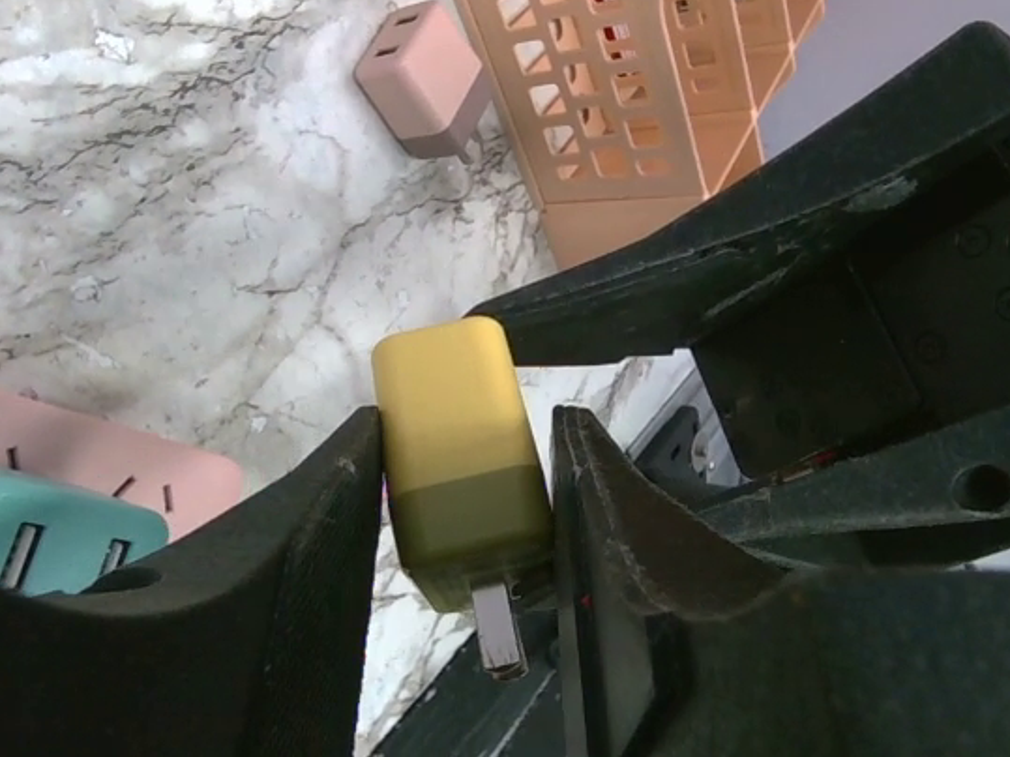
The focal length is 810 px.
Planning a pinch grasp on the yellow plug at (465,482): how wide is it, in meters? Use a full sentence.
The physical width of the yellow plug at (465,482) comes out to 0.025 m.
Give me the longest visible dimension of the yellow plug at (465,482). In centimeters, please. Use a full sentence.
Physically, the yellow plug at (465,482) is about 6.1 cm in length.
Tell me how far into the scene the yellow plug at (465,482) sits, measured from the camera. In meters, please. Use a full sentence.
The camera sees the yellow plug at (465,482) at a depth of 0.134 m.
